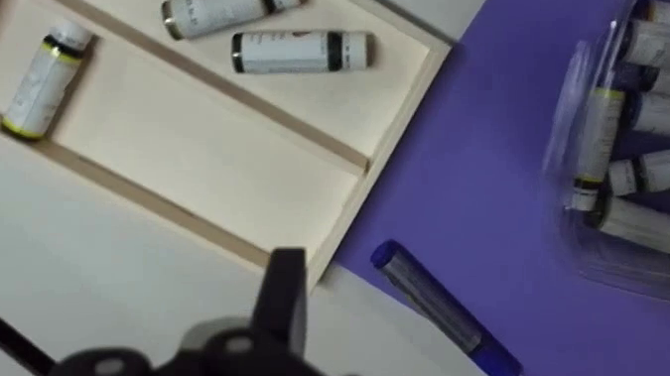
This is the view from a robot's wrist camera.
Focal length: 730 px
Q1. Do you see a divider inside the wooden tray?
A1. Yes, there is one.

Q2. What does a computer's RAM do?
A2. RAM temporarily holds the data and programs that the computer is currently using.

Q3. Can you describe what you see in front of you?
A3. A light wooden tray and a clear plastic container, both holding small labelled tubes or bottles, sit on a white and purple surface with a blue marker nearby, and dark gripper parts show at the bottom left.

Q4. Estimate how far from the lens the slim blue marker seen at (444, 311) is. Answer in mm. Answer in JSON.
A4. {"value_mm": 464}

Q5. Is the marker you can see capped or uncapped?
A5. The marker is capped.

